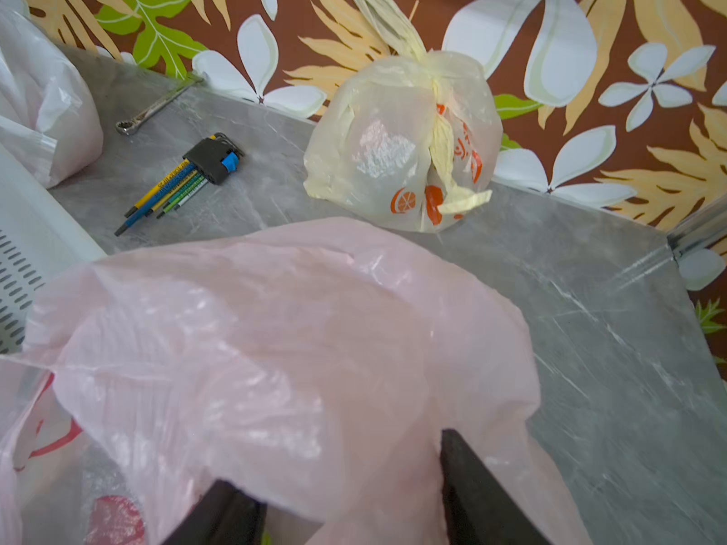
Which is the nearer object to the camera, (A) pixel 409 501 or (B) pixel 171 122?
(A) pixel 409 501

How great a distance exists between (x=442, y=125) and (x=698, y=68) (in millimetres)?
307

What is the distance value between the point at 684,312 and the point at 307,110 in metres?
0.606

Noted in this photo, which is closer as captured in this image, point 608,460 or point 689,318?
point 608,460

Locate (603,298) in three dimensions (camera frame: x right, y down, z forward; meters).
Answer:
(0.309, 0.031, 0.406)

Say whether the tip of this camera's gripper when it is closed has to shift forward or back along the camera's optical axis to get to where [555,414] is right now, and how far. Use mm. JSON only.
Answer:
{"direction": "forward", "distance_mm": 222}

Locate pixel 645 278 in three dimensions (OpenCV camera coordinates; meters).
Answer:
(0.392, 0.008, 0.440)

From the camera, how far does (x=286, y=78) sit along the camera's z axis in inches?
18.70

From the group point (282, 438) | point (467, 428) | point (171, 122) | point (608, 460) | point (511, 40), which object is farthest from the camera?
point (171, 122)

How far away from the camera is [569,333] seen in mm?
370

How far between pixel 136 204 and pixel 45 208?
0.127 meters

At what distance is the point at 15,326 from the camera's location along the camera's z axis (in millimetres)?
257

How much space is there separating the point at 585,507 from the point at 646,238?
39.3cm

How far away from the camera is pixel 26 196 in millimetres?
216

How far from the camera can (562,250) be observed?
43.8 cm

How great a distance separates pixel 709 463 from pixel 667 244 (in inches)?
11.89

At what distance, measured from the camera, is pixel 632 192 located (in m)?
0.493

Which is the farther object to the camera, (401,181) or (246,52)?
(246,52)

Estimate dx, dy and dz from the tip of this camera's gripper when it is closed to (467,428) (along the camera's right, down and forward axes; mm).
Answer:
(41, 3, 19)

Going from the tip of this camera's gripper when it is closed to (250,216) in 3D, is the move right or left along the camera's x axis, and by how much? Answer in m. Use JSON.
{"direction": "left", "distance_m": 0.137}

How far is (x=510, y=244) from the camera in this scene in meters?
0.425

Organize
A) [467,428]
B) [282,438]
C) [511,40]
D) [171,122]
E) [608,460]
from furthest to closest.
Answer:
1. [171,122]
2. [511,40]
3. [608,460]
4. [467,428]
5. [282,438]

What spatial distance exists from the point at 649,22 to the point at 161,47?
0.656 meters

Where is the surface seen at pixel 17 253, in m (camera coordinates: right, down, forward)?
(-0.348, -0.018, 0.293)

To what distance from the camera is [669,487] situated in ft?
0.991

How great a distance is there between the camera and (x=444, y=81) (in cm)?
34.3

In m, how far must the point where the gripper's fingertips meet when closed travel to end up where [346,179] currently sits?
0.279
